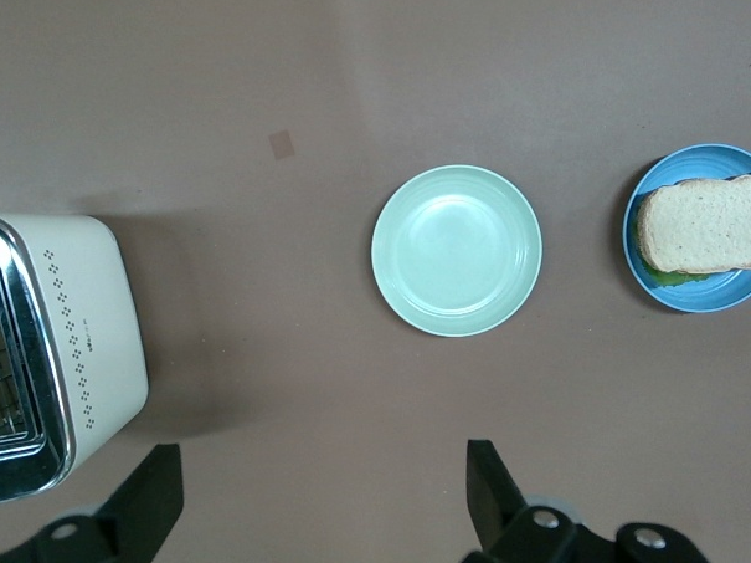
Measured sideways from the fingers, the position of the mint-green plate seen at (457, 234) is 5.1 inches to the right.
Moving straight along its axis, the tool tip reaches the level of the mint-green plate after 16.5 inches.
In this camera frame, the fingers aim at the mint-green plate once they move up.
